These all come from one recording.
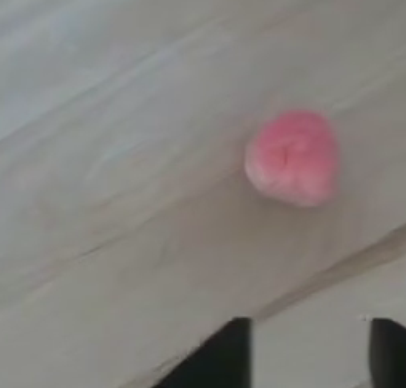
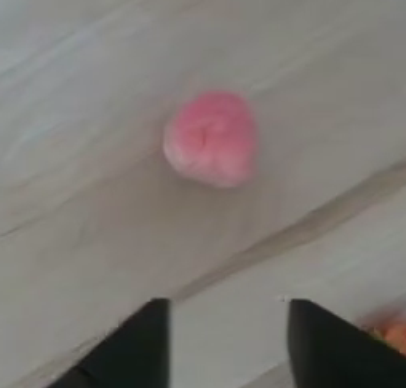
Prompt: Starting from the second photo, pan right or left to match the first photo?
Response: left

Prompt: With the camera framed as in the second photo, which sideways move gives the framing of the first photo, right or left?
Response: left

